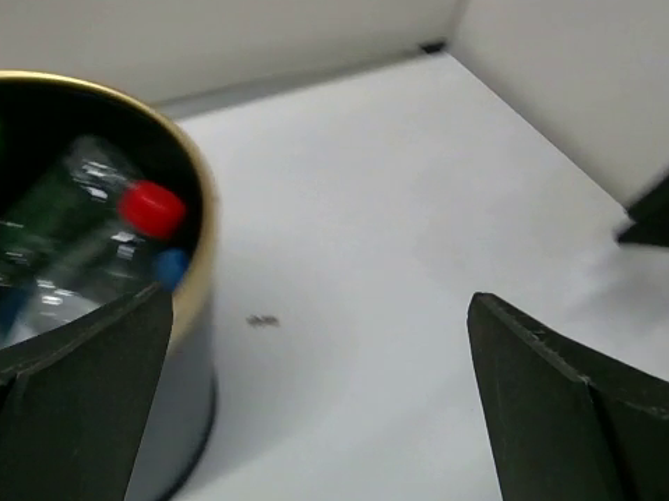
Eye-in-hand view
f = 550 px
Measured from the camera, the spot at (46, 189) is 33.6 cm away.
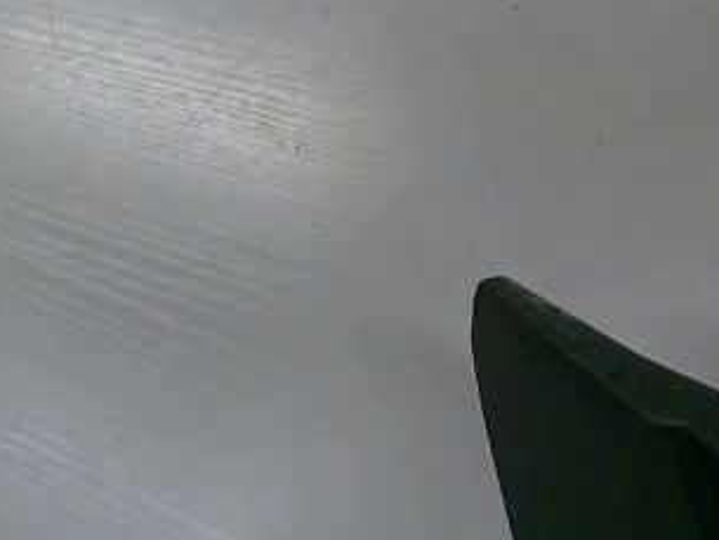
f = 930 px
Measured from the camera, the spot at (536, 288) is 28.6 cm away.
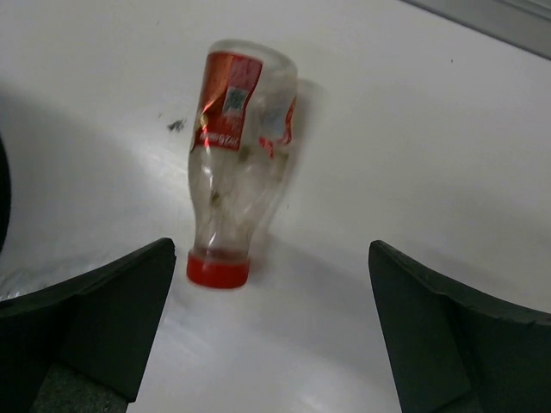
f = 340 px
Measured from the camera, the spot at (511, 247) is 21.6 cm away.
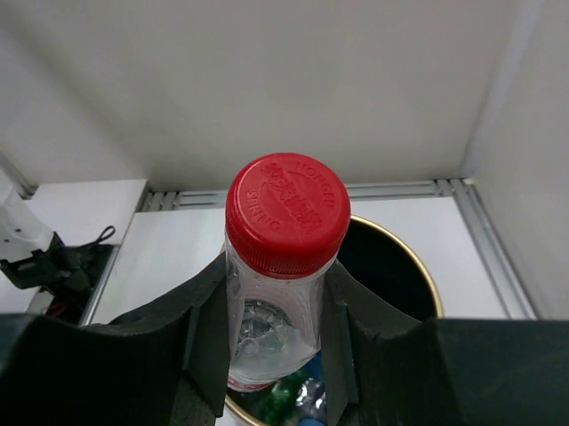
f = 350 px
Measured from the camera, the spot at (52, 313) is 60.9 cm away.
